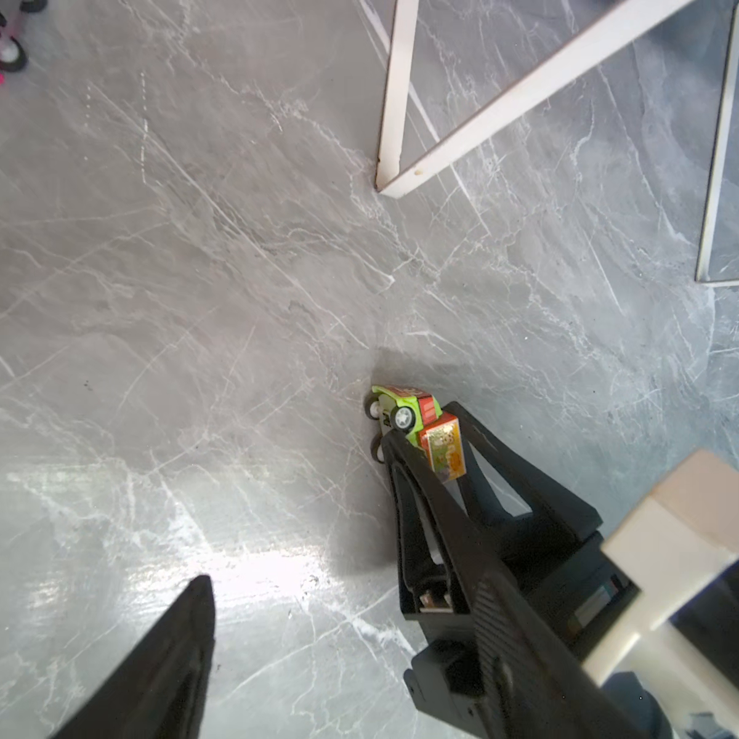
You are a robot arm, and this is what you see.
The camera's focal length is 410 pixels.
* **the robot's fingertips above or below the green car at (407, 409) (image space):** below
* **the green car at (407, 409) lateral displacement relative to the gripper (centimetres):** right 2.9
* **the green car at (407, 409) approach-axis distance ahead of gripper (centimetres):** 10.1
